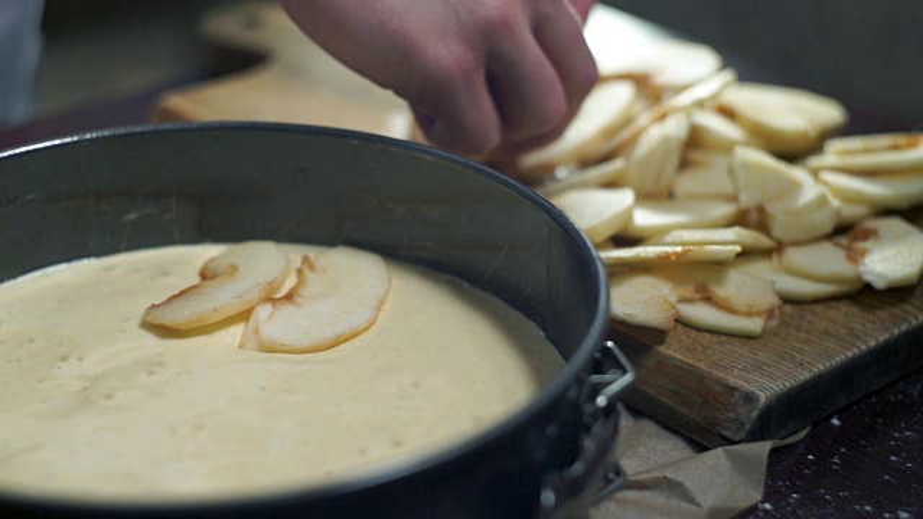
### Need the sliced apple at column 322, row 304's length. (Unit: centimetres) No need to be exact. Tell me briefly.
Somewhere around 6 centimetres.

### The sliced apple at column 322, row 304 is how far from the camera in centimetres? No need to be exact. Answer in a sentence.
It's about 67 centimetres away.

